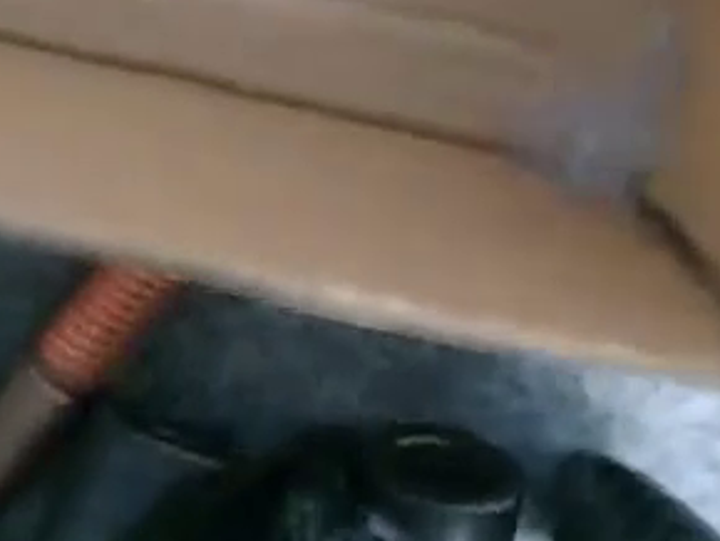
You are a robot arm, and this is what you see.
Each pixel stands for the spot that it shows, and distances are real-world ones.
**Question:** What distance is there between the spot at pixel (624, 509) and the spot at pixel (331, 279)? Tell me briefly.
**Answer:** Estimated: 53 millimeters.

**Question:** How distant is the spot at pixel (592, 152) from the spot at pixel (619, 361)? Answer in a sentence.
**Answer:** I get 41 millimeters.

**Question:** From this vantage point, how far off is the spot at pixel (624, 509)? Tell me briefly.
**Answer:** 103 millimeters or so.

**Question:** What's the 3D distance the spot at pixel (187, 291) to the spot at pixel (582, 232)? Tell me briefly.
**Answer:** About 45 millimeters.

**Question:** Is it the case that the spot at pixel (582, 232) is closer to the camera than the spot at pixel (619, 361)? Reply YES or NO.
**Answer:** NO

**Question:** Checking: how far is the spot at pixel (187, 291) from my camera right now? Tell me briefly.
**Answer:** Estimated at 112 millimeters.

